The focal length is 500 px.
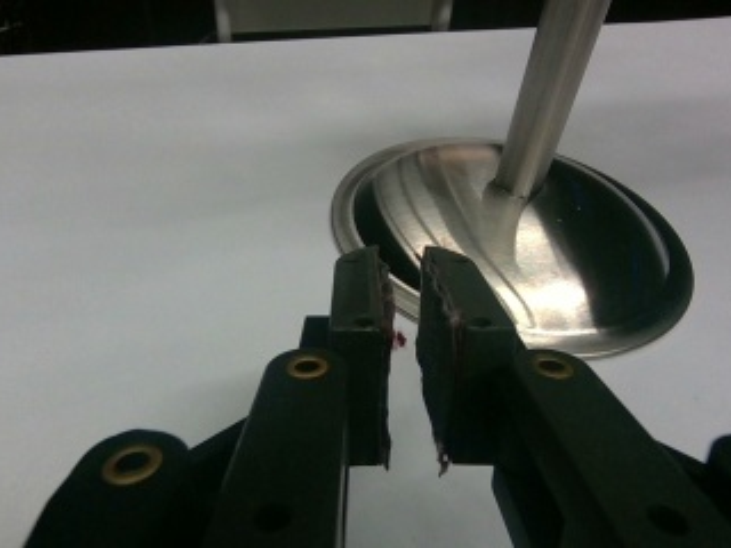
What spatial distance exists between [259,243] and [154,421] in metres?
0.081

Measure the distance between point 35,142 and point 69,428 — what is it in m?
0.173

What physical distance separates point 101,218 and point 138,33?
58.31 inches

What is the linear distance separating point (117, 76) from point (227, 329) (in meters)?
0.229

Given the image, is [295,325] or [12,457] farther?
[295,325]

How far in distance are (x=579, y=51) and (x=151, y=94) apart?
0.234 m

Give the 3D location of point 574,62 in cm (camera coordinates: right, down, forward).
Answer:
(7.0, -7.1, 16.7)

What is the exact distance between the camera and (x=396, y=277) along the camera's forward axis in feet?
0.590

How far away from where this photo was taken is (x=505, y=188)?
0.206 metres

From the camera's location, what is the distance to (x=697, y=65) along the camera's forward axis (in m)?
0.397

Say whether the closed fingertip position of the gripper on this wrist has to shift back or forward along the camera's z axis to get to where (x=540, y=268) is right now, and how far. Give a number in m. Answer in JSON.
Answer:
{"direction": "forward", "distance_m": 0.073}

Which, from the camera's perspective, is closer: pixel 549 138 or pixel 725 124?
pixel 549 138

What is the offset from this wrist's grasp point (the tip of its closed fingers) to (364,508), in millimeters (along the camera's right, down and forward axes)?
(-7, 49, 7)

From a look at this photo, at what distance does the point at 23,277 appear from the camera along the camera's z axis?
0.170 meters

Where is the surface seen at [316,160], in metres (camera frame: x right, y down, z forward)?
(-0.024, -0.056, 0.244)

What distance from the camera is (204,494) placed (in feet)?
0.197

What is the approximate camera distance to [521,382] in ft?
0.228

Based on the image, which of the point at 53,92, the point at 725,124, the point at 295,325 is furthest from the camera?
the point at 725,124

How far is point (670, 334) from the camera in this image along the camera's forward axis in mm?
172

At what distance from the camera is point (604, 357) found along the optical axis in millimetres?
162

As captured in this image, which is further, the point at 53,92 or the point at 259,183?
the point at 53,92

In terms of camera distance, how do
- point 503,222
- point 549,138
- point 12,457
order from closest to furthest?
point 12,457 < point 549,138 < point 503,222

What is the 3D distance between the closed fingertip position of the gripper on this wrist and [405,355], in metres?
0.045

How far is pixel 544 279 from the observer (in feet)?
0.599

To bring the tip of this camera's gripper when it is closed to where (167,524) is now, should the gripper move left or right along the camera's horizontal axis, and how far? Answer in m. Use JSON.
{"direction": "left", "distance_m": 0.027}

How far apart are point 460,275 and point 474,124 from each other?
215mm

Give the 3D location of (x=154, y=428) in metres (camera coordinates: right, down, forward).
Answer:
(-0.057, 0.042, 0.132)
